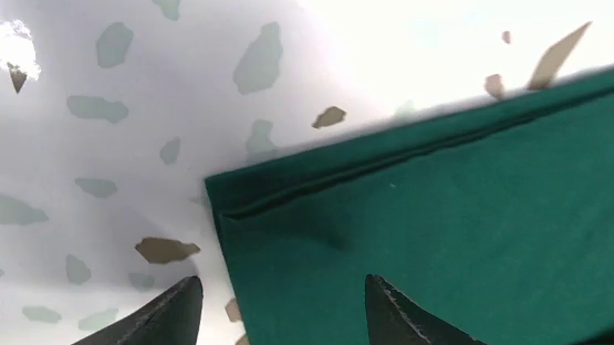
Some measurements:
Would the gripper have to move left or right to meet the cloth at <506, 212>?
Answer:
right
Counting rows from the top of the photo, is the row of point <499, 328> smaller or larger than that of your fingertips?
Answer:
larger
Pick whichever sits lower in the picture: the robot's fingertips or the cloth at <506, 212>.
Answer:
the robot's fingertips
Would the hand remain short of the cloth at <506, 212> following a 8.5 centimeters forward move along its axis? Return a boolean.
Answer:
false
